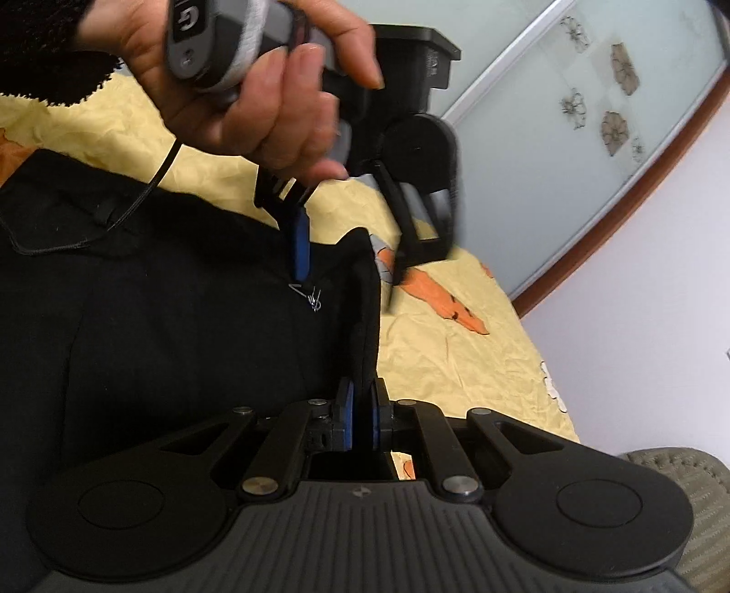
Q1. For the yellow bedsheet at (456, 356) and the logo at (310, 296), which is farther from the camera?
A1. The yellow bedsheet sits farther back.

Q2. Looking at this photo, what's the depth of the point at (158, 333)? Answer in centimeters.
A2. Maybe 15.0 centimeters.

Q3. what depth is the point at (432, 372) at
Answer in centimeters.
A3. 30.0 centimeters or so.

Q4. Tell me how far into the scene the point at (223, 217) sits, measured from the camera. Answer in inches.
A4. I'd estimate 9.2 inches.

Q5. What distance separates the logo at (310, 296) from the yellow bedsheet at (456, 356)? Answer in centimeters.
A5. 18.2 centimeters

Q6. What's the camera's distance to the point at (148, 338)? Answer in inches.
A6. It's 5.7 inches away.

